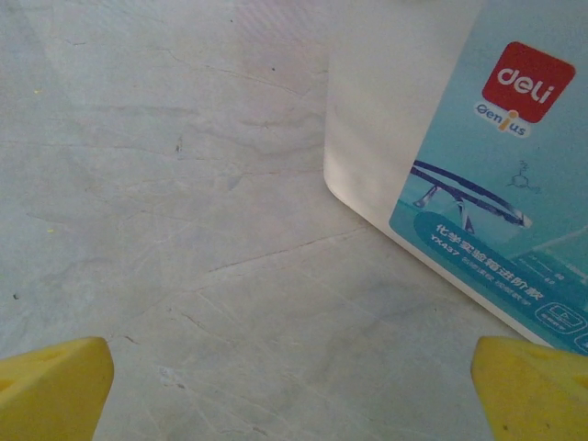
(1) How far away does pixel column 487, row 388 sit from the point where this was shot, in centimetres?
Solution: 8.7 cm
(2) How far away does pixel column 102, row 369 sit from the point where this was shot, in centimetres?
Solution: 8.9 cm
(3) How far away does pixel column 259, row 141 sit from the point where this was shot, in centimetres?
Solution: 20.7 cm
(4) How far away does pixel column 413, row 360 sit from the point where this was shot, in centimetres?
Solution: 13.9 cm
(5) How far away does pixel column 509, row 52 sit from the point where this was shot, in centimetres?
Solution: 8.1 cm
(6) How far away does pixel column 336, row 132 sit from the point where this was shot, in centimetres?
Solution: 14.8 cm
